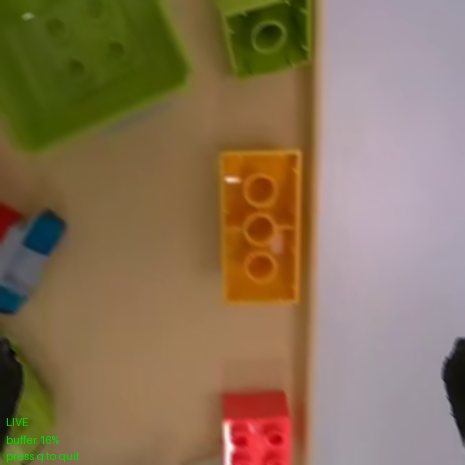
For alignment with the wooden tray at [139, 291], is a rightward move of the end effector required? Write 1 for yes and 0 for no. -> 0
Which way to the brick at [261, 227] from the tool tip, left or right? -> Right
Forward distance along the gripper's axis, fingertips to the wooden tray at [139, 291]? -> Roughly 98 mm
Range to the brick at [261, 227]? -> Roughly 179 mm
